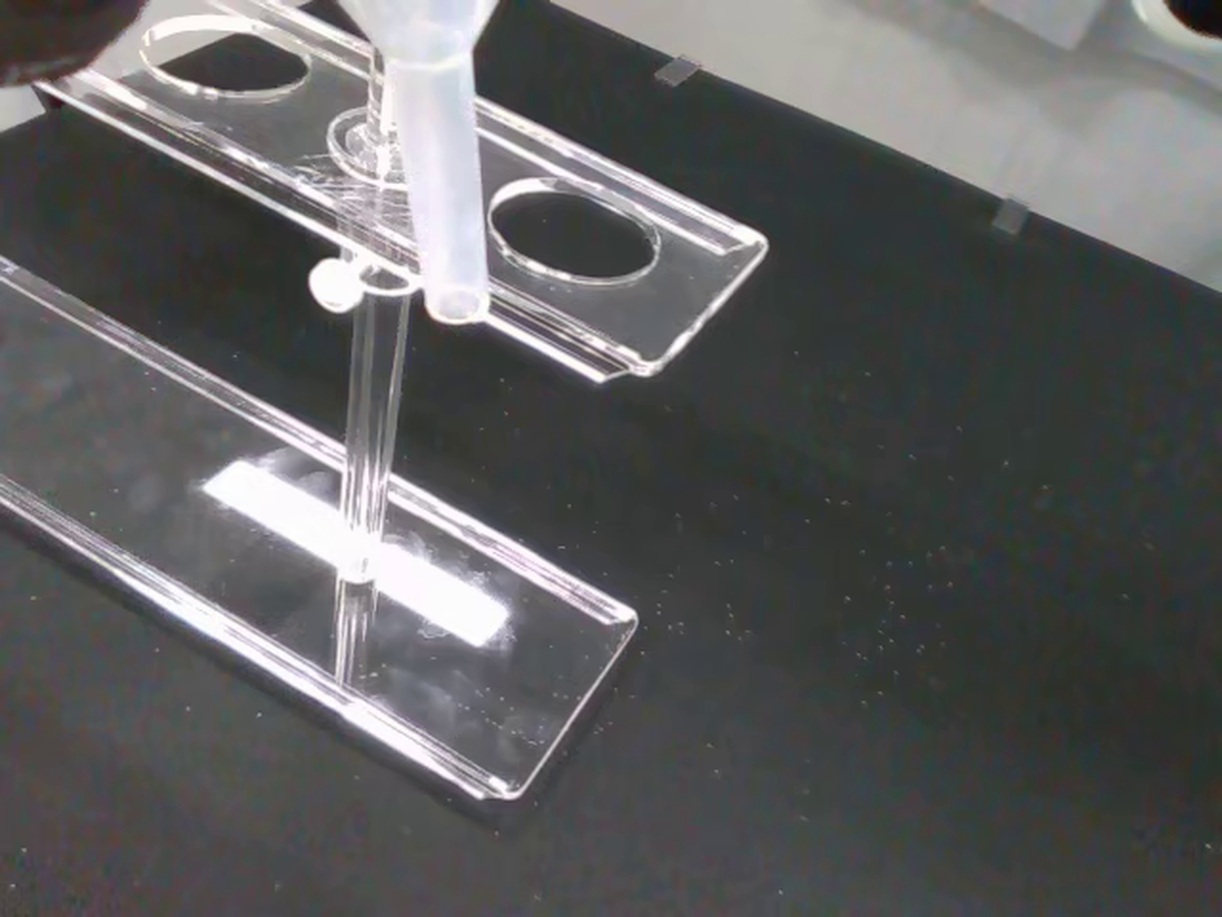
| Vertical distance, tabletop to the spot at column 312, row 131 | 186 millimetres |
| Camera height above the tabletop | 354 millimetres |
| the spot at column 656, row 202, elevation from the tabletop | 185 millimetres |
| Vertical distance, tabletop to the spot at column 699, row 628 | 0 millimetres |
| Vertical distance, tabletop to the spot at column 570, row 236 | 185 millimetres |
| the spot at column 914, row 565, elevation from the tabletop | 0 millimetres |
